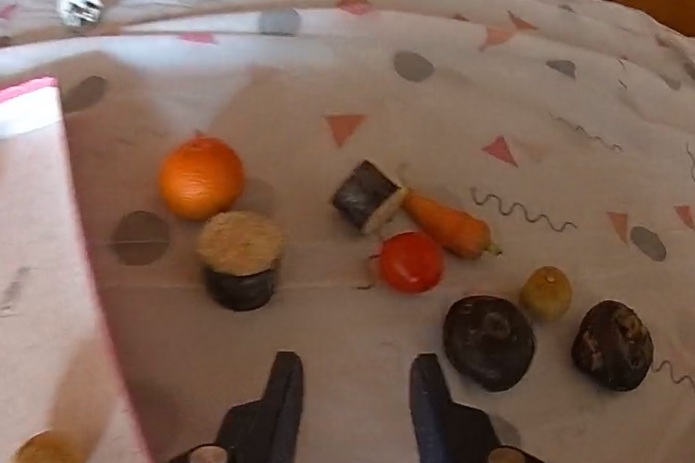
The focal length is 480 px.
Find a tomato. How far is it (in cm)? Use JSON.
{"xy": [411, 263], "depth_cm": 20.9}
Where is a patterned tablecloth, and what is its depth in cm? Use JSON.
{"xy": [554, 71], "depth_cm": 34.7}
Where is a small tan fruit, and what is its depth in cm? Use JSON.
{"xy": [47, 462], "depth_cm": 12.7}
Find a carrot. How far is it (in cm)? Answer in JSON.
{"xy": [448, 227], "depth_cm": 23.4}
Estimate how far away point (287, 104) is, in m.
0.277
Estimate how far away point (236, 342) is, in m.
0.191
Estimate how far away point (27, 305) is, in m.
0.175
